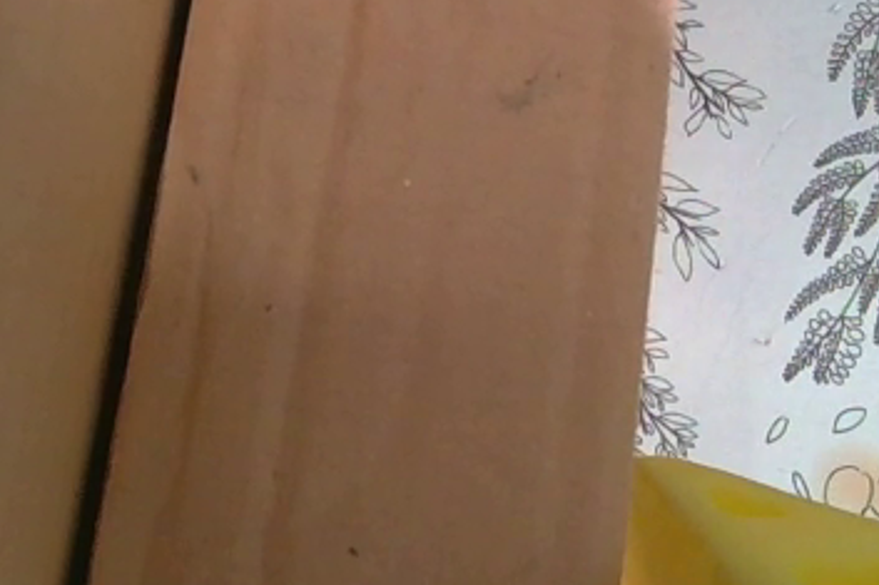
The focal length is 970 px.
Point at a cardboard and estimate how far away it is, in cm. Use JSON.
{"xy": [362, 531], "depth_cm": 6.7}
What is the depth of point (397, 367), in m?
0.069
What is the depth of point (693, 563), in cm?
7.2
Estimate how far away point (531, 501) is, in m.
0.068
